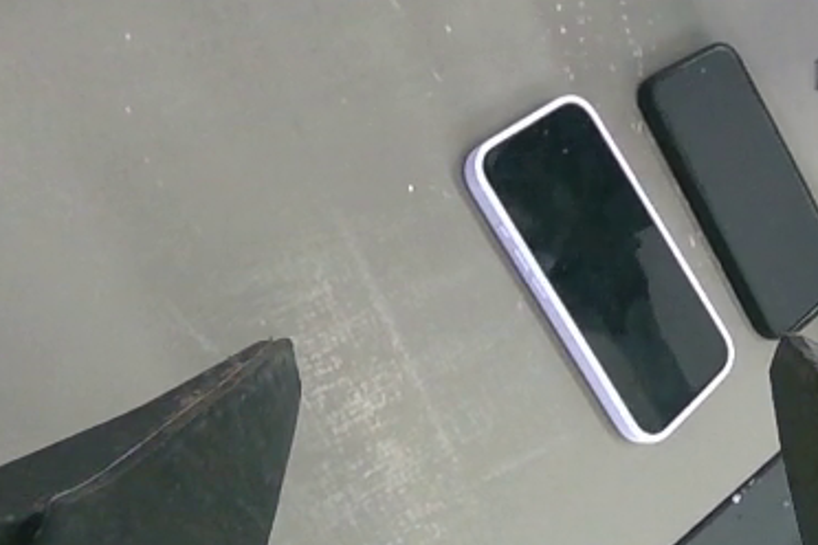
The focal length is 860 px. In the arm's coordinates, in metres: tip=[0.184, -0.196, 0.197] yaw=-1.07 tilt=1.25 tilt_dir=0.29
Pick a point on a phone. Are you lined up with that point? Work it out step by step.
Phone: pixel (581, 231)
Going straight down, the gripper lands at: (256, 446)
Offset right in the image ≈ 0.129 m
Offset up in the image ≈ 0.099 m
Image right, in the arm's axes = (cos(yaw), sin(yaw)) = (cos(-1.07), sin(-1.07)) = (0.480, -0.877)
Image up, in the arm's axes = (-sin(yaw), cos(yaw)) = (0.877, 0.480)
Move = offset right * image right + offset up * image up = 0.129 * (0.480, -0.877) + 0.099 * (0.877, 0.480) = (0.149, -0.066) m
New position = tip + move = (0.184, -0.196) + (0.149, -0.066) = (0.333, -0.262) m
Distance to move = sqrt(0.149^2 + (-0.066)^2) = 0.163 m
Lined up (within 0.02 m)? 0.163 >= 0.02, so no
